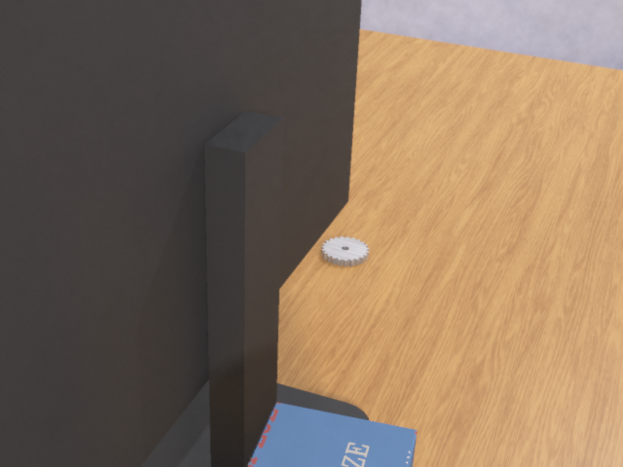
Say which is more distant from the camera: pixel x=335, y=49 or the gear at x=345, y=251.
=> the gear at x=345, y=251
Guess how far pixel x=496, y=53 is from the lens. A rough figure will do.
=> 1.56 meters
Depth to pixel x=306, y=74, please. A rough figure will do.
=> 0.65 meters
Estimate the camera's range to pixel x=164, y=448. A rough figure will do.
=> 0.69 meters
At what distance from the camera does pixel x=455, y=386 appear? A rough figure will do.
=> 0.78 meters
